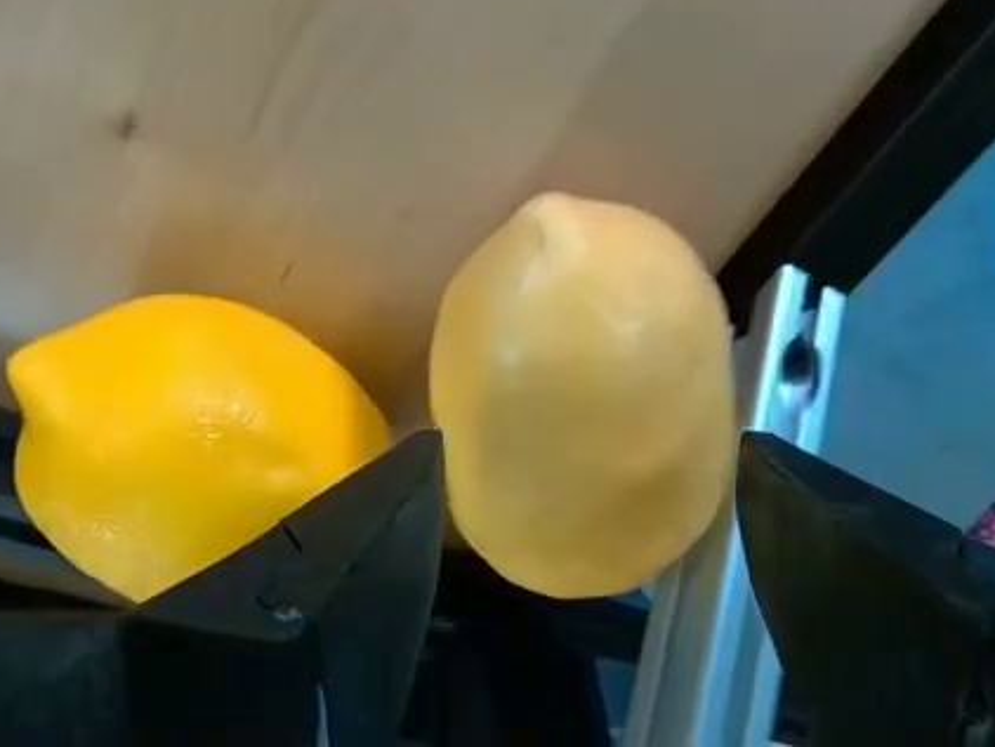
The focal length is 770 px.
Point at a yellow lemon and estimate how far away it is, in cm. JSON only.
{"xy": [199, 420], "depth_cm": 12.4}
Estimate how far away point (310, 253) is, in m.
0.15
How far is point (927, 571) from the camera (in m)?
0.07
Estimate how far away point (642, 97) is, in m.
0.14
